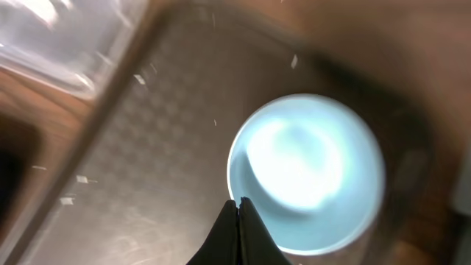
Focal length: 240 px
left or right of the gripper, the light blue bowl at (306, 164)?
Right.
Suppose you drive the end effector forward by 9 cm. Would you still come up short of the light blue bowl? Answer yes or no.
Yes.
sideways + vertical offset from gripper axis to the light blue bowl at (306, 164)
Right: 7.0 cm, down: 5.4 cm.
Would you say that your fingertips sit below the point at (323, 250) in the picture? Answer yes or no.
No.
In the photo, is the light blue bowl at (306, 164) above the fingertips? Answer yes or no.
Yes.
